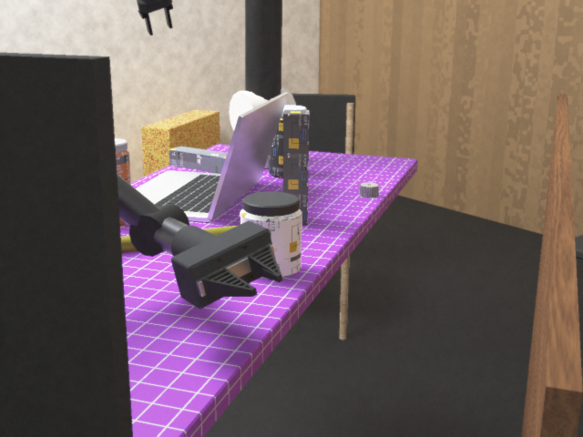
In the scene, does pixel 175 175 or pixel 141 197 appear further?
pixel 175 175

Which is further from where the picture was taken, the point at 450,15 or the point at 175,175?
the point at 450,15

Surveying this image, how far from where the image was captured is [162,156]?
154.25 inches

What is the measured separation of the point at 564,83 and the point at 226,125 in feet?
6.609

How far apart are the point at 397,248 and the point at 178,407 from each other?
3.142 meters

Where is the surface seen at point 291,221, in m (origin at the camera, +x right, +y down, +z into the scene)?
(-0.001, 0.004, 1.036)

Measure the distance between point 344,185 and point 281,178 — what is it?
141mm

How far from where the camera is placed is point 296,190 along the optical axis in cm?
128.2

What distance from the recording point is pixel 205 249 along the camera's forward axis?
83.5 cm

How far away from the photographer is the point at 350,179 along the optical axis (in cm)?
161.2

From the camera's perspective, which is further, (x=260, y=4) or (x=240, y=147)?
(x=260, y=4)

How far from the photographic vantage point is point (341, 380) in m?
2.531

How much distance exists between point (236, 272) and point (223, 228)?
0.369 metres

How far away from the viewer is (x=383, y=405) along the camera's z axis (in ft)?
7.802

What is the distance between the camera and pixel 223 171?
1.273 meters

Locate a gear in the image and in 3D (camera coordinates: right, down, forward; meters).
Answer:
(369, 190), at (0.150, -0.053, 1.465)

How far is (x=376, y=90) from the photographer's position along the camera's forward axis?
4.784 m

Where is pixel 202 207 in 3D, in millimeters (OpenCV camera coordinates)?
(-158, -20, 1357)
